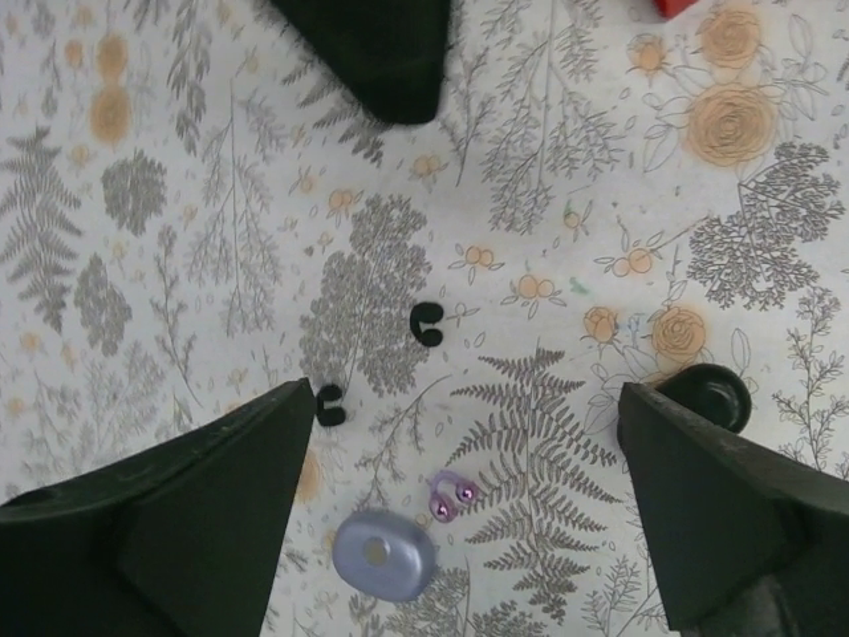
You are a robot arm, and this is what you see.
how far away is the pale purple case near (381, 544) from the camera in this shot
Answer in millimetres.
328 mm
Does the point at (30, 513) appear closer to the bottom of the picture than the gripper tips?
yes
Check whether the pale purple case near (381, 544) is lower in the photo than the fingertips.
yes
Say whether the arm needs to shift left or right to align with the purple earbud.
left
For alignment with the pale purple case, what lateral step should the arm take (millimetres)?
left by 50 mm
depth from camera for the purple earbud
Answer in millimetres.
332 mm
